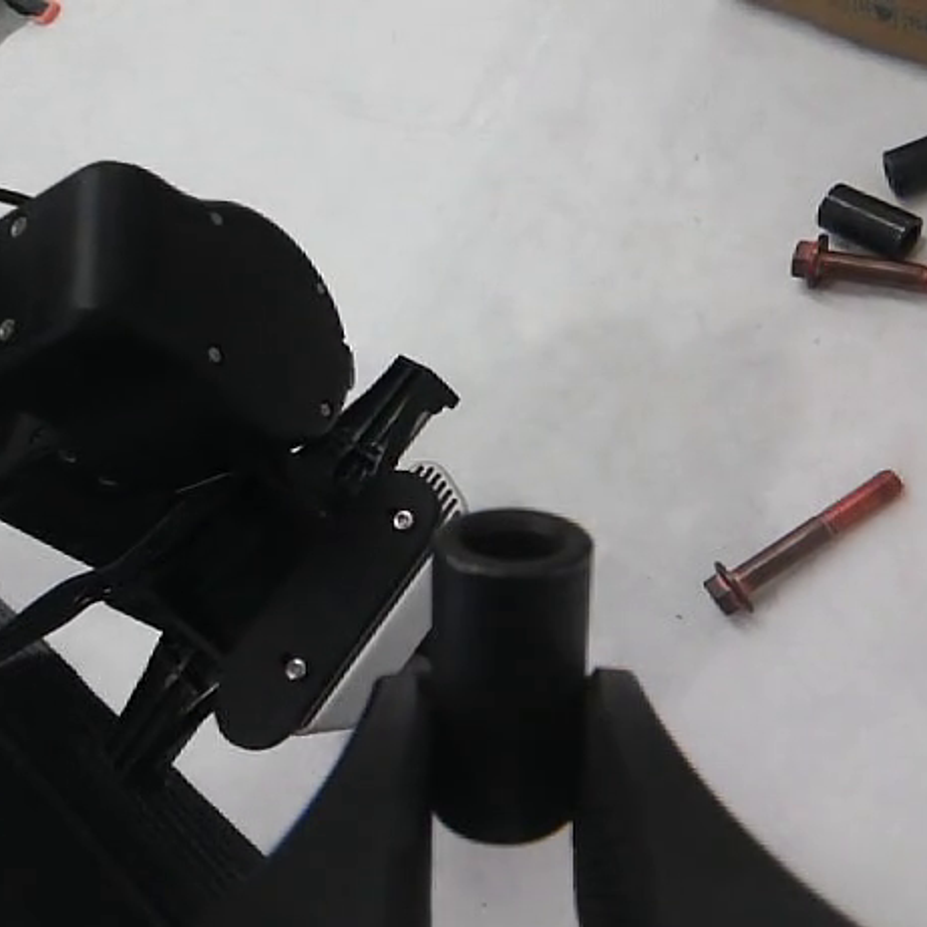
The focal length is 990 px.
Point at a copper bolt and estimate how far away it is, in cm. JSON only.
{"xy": [730, 588], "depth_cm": 34.3}
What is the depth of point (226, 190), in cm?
54.4
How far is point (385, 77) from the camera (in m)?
0.523
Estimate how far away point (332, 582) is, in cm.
23.4
